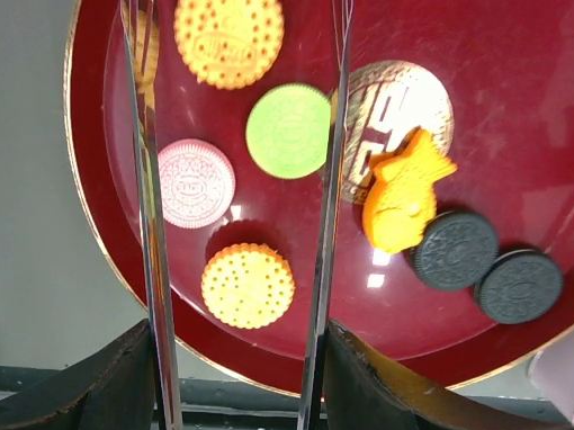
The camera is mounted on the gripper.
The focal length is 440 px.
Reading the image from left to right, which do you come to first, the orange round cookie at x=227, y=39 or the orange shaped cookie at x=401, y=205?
The orange round cookie
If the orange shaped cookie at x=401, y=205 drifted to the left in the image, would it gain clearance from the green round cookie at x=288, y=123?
No
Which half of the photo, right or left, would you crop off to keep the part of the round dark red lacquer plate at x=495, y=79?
Left
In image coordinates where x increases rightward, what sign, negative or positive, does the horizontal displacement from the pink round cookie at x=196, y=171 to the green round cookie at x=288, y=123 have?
Positive
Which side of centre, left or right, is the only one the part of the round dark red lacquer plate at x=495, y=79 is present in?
Right
